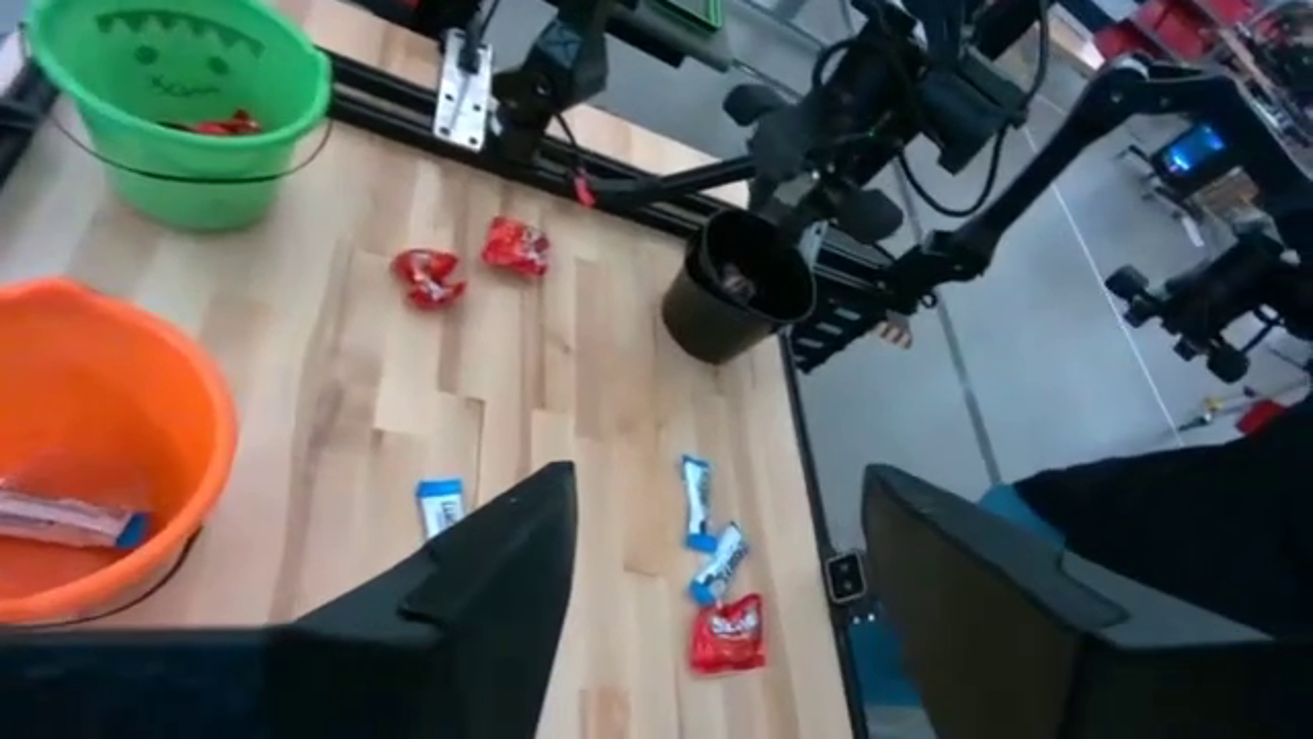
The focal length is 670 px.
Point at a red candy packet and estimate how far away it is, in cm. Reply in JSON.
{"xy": [727, 645], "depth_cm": 57.6}
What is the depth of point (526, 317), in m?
0.654
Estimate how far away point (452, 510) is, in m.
0.517
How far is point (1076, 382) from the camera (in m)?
3.116
